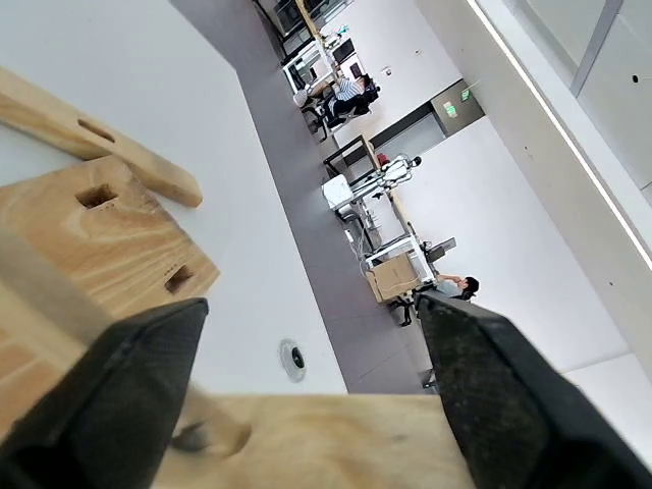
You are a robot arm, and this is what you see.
[request] What depth does the camera see pixel (x=454, y=383) at? (Unit: centimeters)
[reply] 7.7 cm or so.
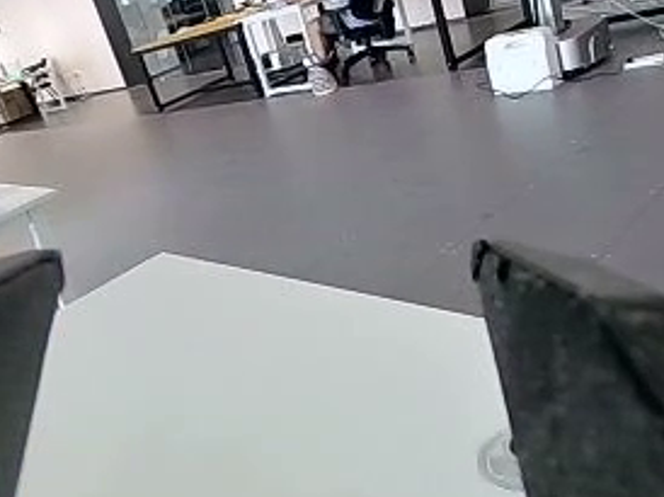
[request] What depth does the camera see pixel (x=323, y=367) at? (Unit: centimeters)
[reply] 59.8 cm or so.
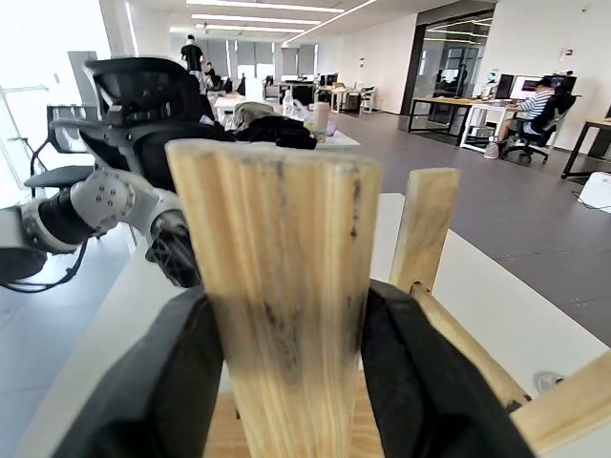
[request] What depth does the camera see pixel (x=117, y=295) at? (Unit: centimeters)
[reply] 44.5 cm or so.
